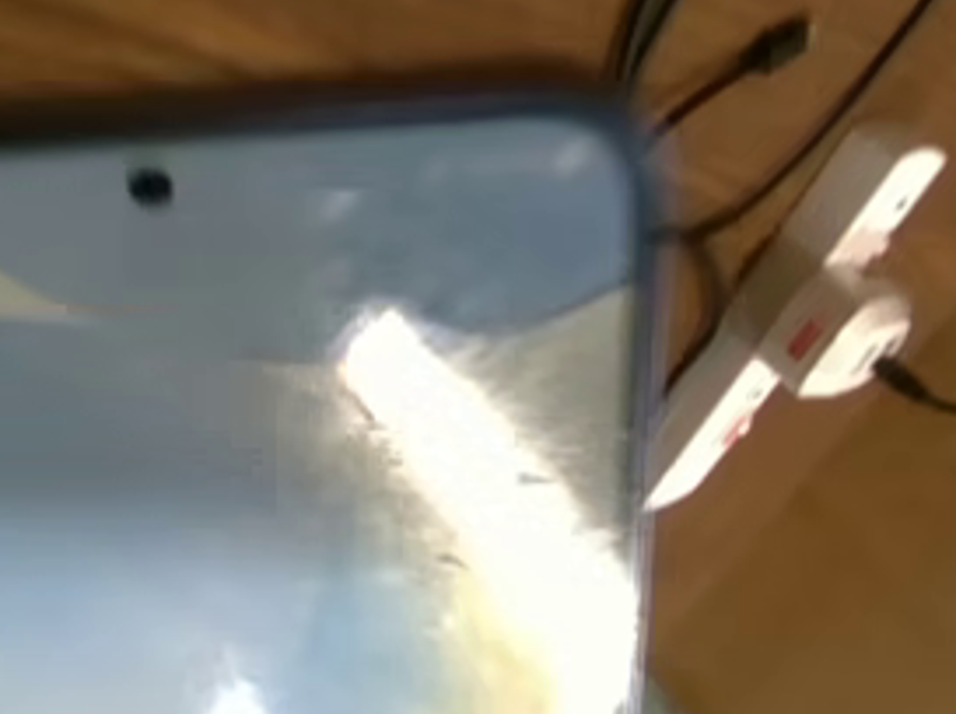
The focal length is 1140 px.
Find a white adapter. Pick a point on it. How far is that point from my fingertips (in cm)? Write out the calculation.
Where the fingertips would meet: at (395, 667), depth ~ 9.5 cm
White adapter: at (810, 327), depth ~ 46.3 cm
Ahead = object depth - fingertip depth = 46.3 - 9.5 = 36.8 cm
Right of the fingertips ~ 16.6 cm
Down from the fingertips ~ -0.8 cm
Distance = sqrt(ahead**2 + right**2 + down**2) = sqrt(36.8**2 + 16.6**2 + (-0.8)**2) = 40.4 cm
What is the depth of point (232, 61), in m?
0.223
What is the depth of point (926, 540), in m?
0.819
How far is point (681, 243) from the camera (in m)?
0.420
